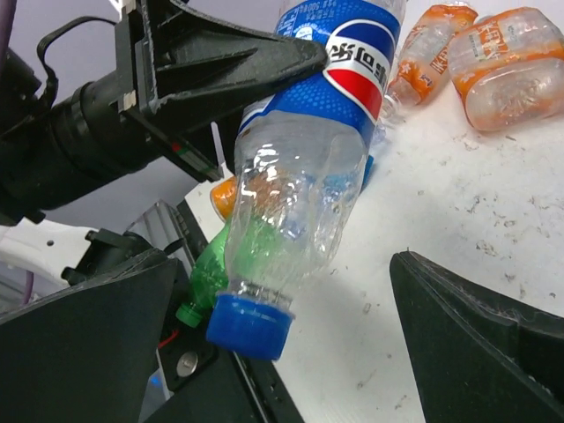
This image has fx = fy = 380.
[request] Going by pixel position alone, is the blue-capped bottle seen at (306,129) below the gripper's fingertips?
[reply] no
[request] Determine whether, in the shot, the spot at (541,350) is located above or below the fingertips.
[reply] below
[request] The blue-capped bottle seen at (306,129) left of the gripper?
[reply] no
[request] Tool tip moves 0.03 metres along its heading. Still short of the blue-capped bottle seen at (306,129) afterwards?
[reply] yes
